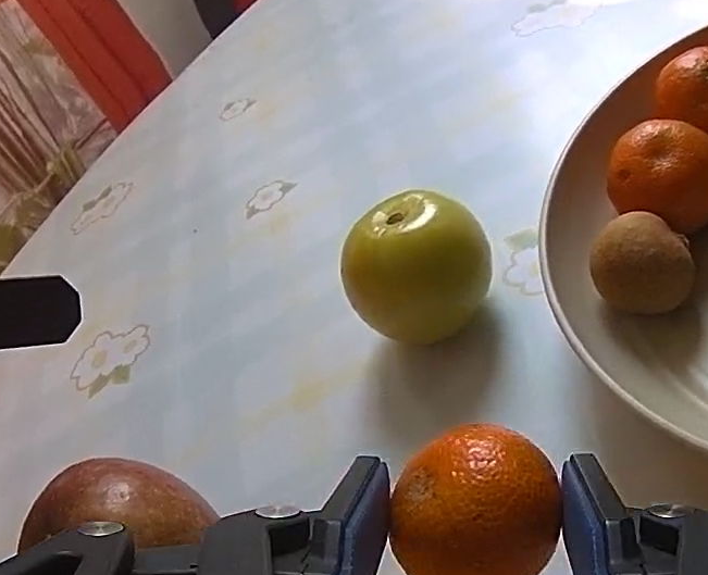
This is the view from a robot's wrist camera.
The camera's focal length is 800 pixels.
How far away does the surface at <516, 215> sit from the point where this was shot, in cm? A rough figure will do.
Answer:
I'd say 28cm.
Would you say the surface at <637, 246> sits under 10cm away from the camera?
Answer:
no
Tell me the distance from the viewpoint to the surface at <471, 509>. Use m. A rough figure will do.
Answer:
Maybe 0.12m.
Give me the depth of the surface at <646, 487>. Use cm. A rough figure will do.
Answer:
About 19cm.
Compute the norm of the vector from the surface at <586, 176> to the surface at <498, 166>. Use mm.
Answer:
roughly 66mm
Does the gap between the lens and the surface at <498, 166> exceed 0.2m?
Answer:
yes
